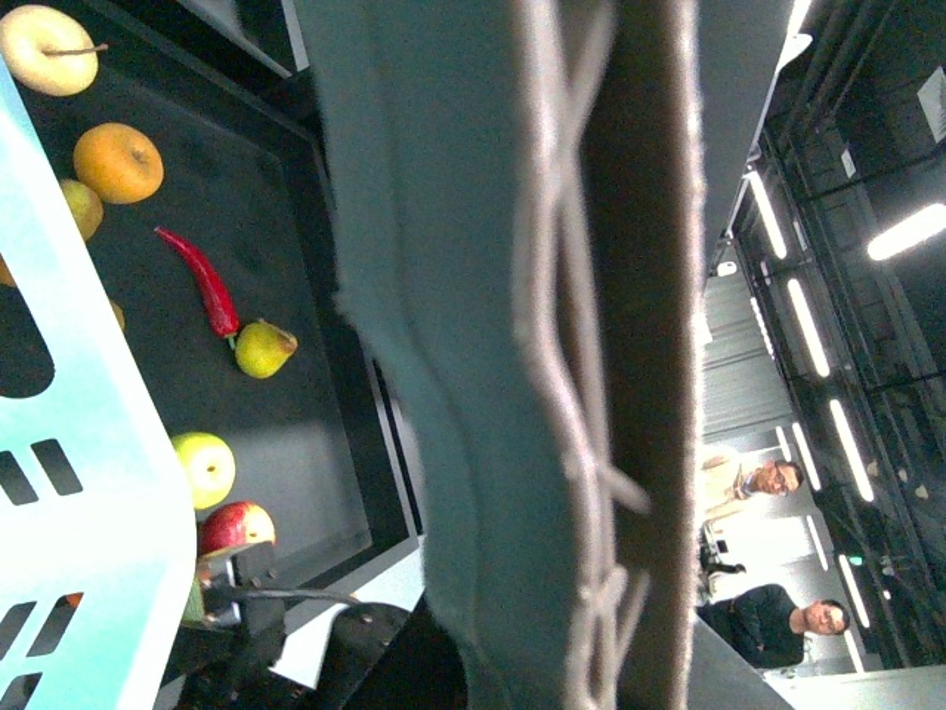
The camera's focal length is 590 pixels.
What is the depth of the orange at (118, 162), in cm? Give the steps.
Physical size ≈ 7.7 cm
Opposite edges: (93, 188), (145, 136)
Size in pixels = √((145 - 93)² + (188 - 136)²) = 74 px
Distance from the camera = focal length × physical size / size in pixels = 590 × 7.7 / 74 = 61.4 cm
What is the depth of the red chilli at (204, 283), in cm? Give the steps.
Physical size ≈ 13.4 cm
Opposite edges: (176, 234), (235, 335)
Size in pixels = √((235 - 176)² + (335 - 234)²) = 117 px
Distance from the camera = focal length × physical size / size in pixels = 590 × 13.4 / 117 = 67.6 cm
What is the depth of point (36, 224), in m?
0.187
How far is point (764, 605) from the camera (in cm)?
6.9
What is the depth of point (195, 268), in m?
0.700
